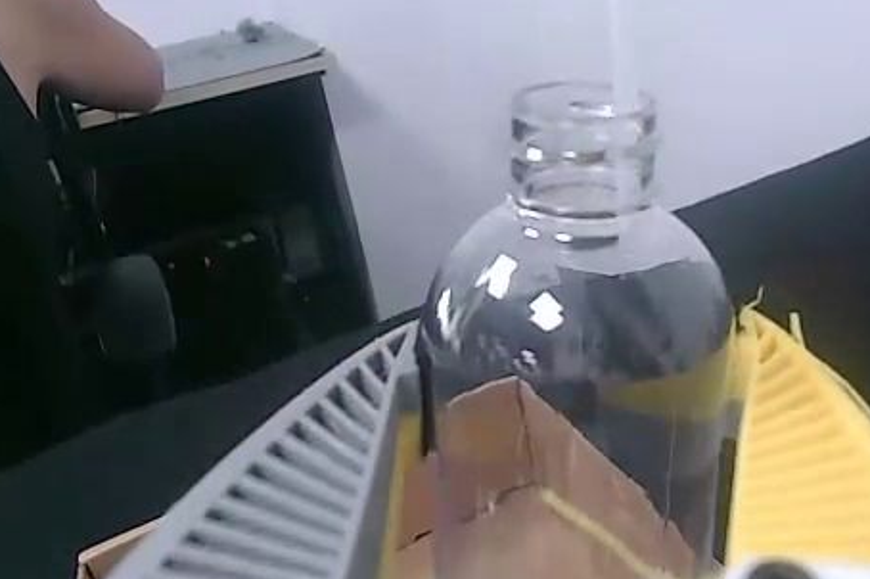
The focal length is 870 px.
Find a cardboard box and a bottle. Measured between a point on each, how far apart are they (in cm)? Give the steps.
Cardboard box: pixel (566, 564), depth ≈ 11.4 cm
Bottle: pixel (579, 292), depth ≈ 10.8 cm
Gap in the image plane ≈ 3.6 cm
Depth gap = 11.4 - 10.8 = 0.6 cm
Straight-line distance = √(gap in the image plane² + depth gap²) = √(3.6² + 0.6²) = 3.6 cm
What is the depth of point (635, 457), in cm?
11.1
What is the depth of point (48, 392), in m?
0.64
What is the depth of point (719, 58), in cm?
97.8
